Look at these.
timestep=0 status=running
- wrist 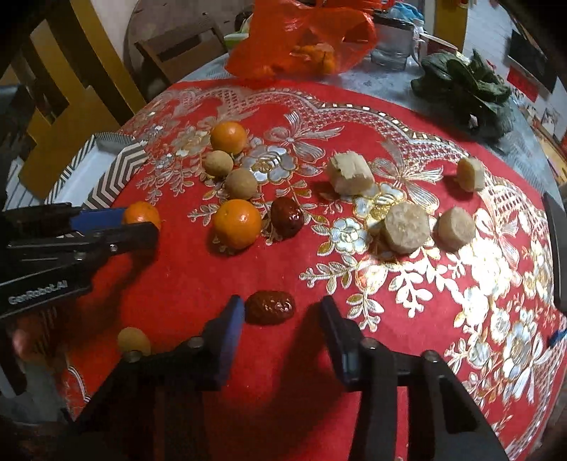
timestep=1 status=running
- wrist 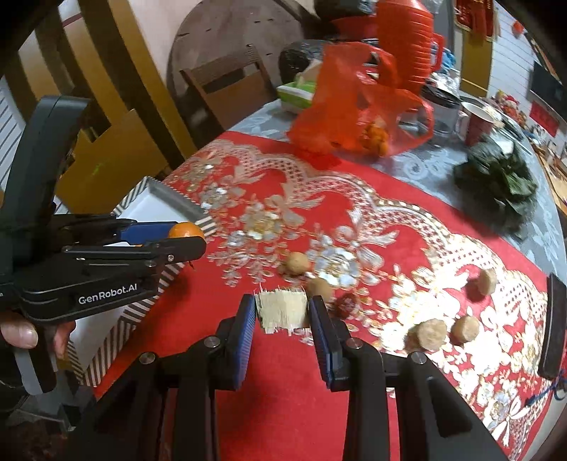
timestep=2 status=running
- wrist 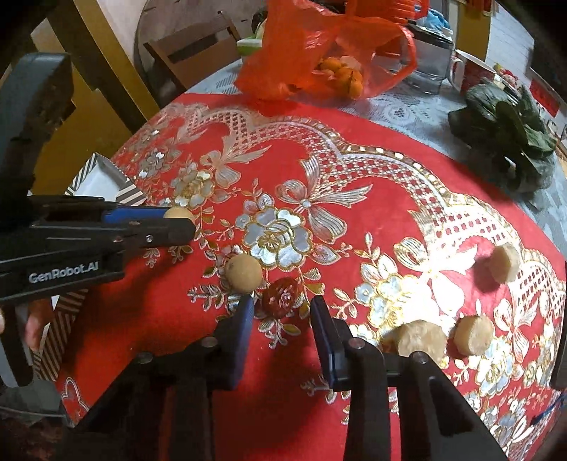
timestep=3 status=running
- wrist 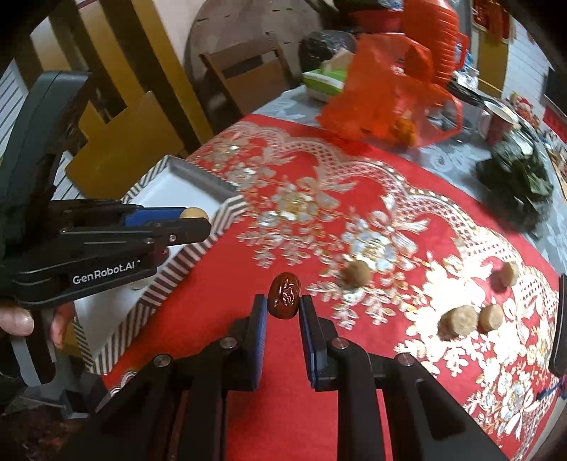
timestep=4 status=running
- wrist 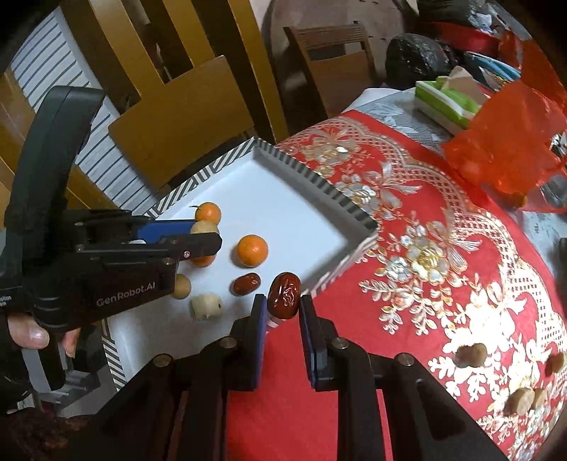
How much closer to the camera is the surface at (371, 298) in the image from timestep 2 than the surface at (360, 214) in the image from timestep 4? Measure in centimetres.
6.5 cm
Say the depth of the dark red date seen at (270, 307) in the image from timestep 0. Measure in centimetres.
About 11.6 cm
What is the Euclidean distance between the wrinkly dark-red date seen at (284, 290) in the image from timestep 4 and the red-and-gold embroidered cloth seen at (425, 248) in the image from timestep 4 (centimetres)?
About 17.0 cm
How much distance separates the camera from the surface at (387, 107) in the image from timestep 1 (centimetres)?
About 27.7 cm
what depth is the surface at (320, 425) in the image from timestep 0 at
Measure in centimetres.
About 9.4 cm
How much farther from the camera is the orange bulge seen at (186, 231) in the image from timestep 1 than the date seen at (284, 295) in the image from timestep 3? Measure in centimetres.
5.2 cm
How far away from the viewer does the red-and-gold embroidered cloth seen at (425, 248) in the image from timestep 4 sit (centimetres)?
About 19.3 cm
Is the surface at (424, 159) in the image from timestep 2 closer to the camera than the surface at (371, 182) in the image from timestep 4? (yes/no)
Yes
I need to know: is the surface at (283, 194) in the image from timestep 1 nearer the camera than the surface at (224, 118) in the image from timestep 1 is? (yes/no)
Yes
